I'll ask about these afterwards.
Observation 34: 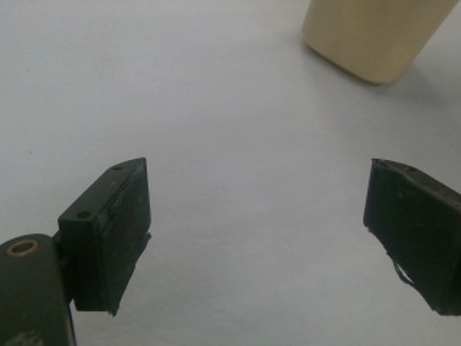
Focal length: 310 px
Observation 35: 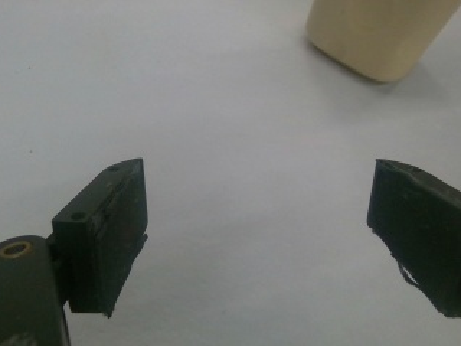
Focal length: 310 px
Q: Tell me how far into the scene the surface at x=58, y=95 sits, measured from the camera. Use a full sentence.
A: Looking through the camera, the surface at x=58, y=95 is about 17.8 centimeters away.
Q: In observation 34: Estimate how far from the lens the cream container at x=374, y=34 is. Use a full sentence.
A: The image puts the cream container at x=374, y=34 at a depth of 20.1 centimeters.
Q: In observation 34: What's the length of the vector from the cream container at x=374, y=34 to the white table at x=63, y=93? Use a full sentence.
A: The 3D distance between the cream container at x=374, y=34 and the white table at x=63, y=93 comes to 19.6 centimeters.
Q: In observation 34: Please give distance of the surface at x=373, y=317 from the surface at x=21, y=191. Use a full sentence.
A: A string stretched from the surface at x=373, y=317 to the surface at x=21, y=191 would measure 17.1 centimeters.
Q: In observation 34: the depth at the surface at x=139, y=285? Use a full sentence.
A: The surface at x=139, y=285 appears at a camera distance of 13.0 centimeters.
